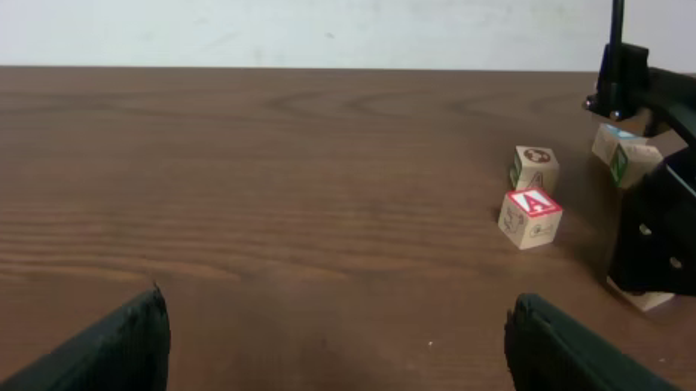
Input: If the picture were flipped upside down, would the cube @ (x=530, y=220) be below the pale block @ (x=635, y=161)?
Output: No
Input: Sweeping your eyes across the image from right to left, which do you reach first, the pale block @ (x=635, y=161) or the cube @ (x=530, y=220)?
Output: The pale block
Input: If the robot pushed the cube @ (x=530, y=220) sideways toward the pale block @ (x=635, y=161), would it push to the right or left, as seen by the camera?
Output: Right
